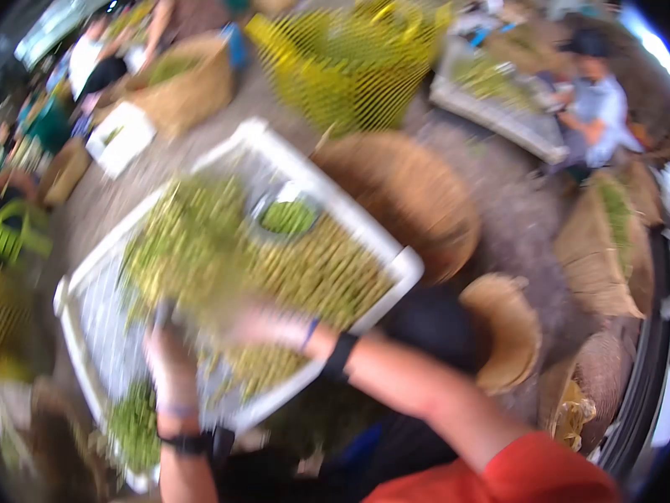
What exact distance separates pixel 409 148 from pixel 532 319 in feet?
2.31

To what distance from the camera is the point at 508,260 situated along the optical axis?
2.948 feet

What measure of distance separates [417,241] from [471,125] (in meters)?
0.90

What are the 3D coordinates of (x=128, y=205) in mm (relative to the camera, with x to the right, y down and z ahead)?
(-988, -224, 926)

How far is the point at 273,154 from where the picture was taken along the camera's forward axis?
618 millimetres

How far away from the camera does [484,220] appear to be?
93.9cm

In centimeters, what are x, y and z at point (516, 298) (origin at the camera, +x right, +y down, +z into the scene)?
(52.6, 13.6, 60.1)

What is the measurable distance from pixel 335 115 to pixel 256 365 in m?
0.76

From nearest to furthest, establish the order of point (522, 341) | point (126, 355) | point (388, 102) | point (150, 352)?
point (150, 352), point (126, 355), point (522, 341), point (388, 102)

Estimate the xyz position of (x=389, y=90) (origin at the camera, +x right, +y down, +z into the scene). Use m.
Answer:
(0.186, -0.538, 0.727)

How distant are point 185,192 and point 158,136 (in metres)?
0.93

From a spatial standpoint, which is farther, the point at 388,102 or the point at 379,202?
the point at 379,202

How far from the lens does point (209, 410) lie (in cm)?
38.9

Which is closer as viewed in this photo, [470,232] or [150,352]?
[150,352]

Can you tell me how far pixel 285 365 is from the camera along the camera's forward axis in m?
0.43

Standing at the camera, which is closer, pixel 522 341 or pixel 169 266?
pixel 169 266

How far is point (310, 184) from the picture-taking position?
56.7cm

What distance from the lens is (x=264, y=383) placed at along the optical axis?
0.42m

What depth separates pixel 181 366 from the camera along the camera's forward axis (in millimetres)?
254

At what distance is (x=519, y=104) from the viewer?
2.543ft

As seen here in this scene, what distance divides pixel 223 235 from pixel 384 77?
649mm

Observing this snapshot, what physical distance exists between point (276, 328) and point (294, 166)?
41.3 cm

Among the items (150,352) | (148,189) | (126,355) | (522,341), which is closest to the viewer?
(150,352)
